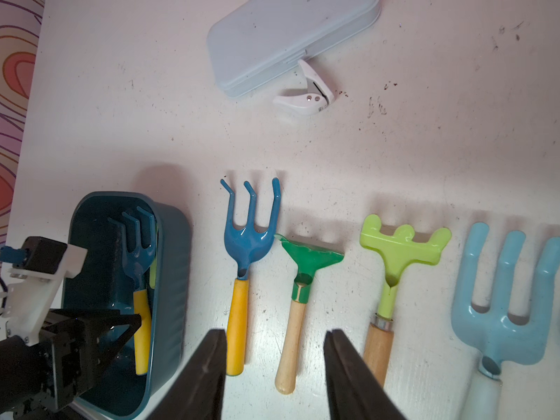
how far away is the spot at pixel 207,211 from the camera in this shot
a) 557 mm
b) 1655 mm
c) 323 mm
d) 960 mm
c
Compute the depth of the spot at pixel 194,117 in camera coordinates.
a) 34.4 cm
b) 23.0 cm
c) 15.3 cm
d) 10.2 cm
a
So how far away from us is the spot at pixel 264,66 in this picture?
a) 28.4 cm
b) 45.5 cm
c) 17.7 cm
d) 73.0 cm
a
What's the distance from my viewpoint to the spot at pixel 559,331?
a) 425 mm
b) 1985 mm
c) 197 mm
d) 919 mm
c
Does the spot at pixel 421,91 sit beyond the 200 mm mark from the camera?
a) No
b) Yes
b
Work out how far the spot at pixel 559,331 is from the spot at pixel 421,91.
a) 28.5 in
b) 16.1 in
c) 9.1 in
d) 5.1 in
c
